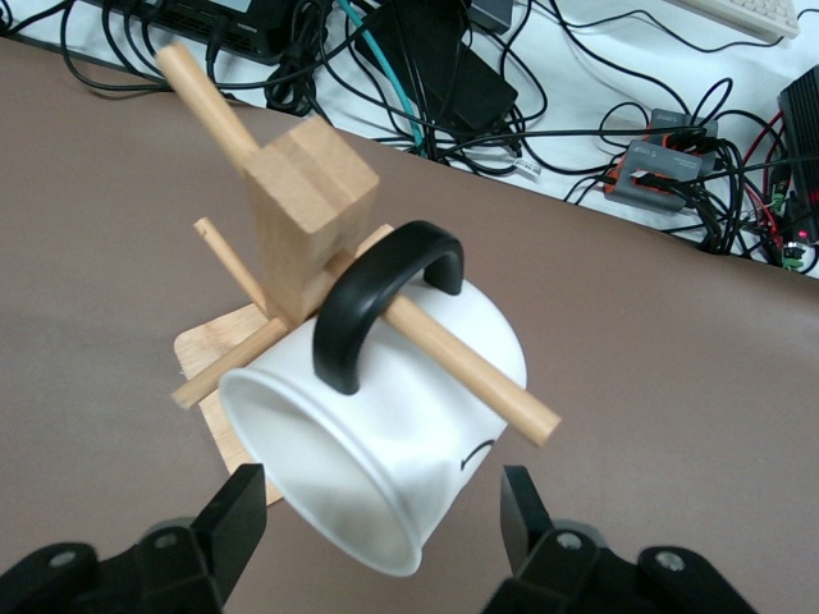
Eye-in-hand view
pre-approach end effector alignment for the wooden rack located at (301, 193)	Left: 2 centimetres, up: 9 centimetres
